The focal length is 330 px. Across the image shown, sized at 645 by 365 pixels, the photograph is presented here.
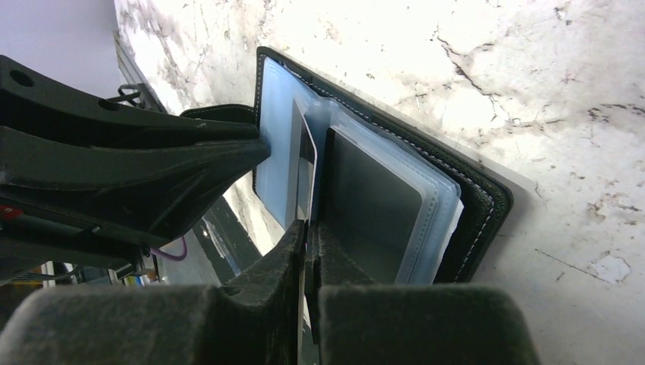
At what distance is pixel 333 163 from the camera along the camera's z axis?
146 millimetres

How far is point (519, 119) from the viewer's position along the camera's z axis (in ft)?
0.300

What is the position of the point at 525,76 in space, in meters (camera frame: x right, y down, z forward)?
(0.054, -0.029, 0.087)

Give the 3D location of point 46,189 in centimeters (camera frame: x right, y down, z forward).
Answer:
(-10.6, 0.2, 12.4)

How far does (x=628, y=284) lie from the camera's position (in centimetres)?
8.0

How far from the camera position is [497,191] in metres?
0.096

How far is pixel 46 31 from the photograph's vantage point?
545 mm

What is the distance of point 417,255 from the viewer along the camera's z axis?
117mm

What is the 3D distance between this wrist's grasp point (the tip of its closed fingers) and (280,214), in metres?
0.059

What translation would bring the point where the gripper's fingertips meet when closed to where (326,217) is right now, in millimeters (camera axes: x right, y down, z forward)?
(8, -3, 12)

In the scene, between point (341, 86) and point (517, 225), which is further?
point (341, 86)

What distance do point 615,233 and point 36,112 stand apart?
0.652ft

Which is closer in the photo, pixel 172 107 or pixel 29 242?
pixel 29 242

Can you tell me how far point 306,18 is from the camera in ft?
0.508

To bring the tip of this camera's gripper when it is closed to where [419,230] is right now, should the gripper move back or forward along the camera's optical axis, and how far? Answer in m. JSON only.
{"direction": "back", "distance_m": 0.036}

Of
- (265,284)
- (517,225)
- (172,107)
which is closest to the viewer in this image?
(265,284)

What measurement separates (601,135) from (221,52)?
23.3 centimetres

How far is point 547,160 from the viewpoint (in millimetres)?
88

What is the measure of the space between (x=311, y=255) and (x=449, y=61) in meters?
0.075

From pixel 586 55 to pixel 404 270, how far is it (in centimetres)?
8.5

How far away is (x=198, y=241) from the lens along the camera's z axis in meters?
0.426

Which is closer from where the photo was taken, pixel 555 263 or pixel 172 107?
pixel 555 263

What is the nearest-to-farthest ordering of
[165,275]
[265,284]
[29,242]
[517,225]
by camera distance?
[265,284]
[517,225]
[29,242]
[165,275]

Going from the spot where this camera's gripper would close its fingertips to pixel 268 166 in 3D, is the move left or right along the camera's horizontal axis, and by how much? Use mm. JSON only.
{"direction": "left", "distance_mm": 28}

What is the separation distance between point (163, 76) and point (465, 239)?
0.401 m

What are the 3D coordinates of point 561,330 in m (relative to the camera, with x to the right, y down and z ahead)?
(0.069, 0.042, 0.095)

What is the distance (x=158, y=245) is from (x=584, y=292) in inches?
7.48
